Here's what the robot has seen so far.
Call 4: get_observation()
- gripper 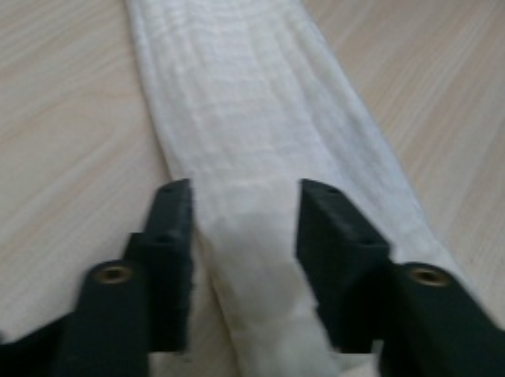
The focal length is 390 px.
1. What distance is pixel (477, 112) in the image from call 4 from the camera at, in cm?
Around 19.1 centimeters
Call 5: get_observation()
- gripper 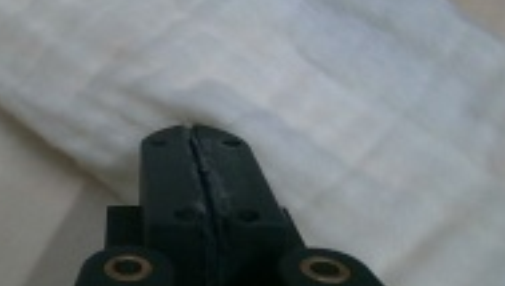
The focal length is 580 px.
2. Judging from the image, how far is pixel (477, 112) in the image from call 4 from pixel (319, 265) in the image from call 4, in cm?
Around 14.6 centimeters
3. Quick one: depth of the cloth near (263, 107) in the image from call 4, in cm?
Around 15.9 centimeters
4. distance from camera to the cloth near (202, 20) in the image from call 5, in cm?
Around 11.2 centimeters
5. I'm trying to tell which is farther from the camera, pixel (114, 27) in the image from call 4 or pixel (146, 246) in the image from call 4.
Pixel (114, 27) in the image from call 4
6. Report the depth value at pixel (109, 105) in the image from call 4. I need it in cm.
Around 15.8 centimeters
